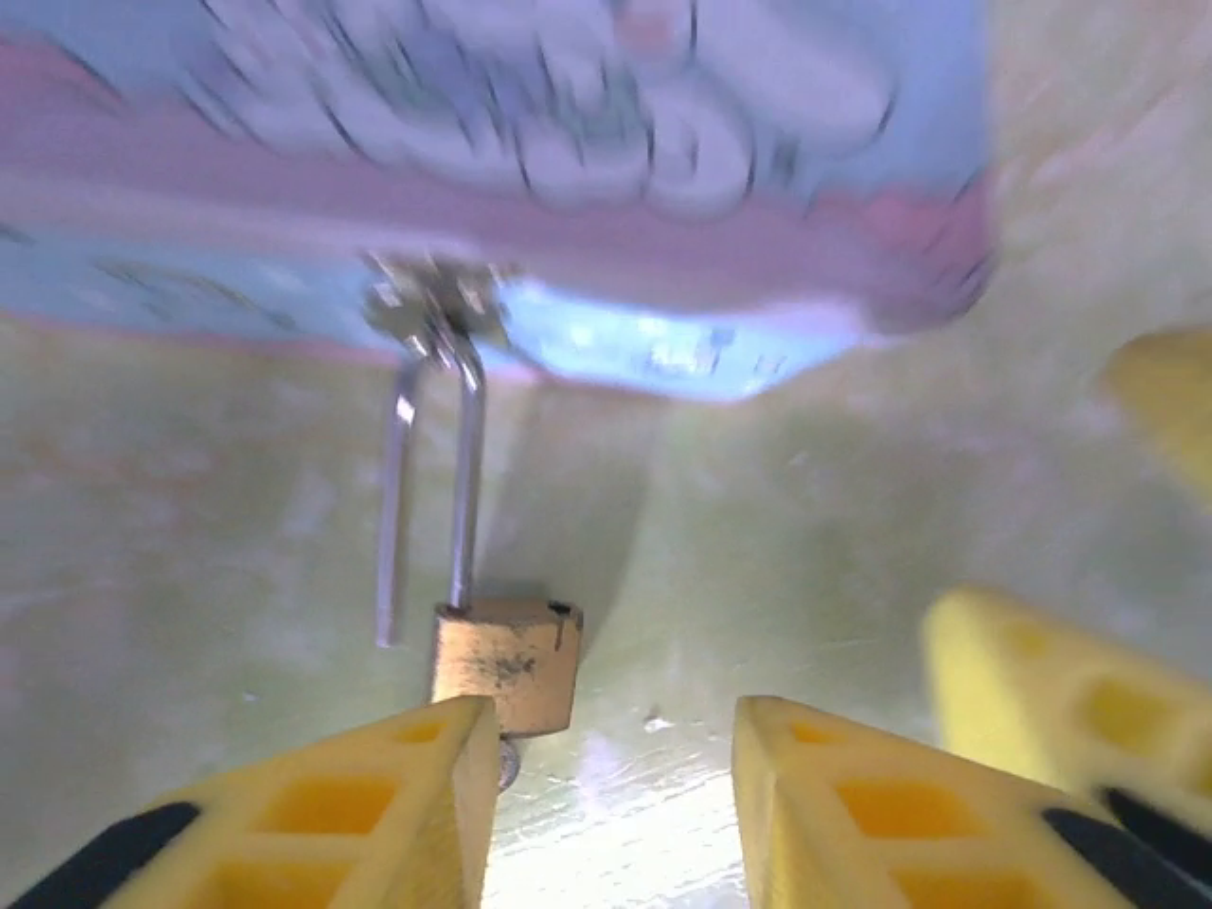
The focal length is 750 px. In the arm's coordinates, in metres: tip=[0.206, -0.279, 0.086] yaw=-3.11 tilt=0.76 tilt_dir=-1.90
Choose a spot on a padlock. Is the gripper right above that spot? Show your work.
Padlock: at (512, 652)
Where the gripper would land: (526, 655)
Offset right in the image ≈ -0.003 m
Offset up in the image ≈ 0.001 m
Image right, in the arm's axes = (cos(yaw), sin(yaw)) = (cos(-3.11), sin(-3.11)) = (-1.000, -0.032)
Image up, in the arm's axes = (-sin(yaw), cos(yaw)) = (0.032, -1.000)
Move = offset right × image right + offset up × image up = -0.003 × (-1.000, -0.032) + 0.001 × (0.032, -1.000) = (0.003, -0.001) m
New position = tip + move = (0.206, -0.279) + (0.003, -0.001) = (0.209, -0.280) m
Length of the move = √(0.003² + (-0.001)²) = 0.003 m
Lined up (within 0.02 m)? 0.003 < 0.02, so yes
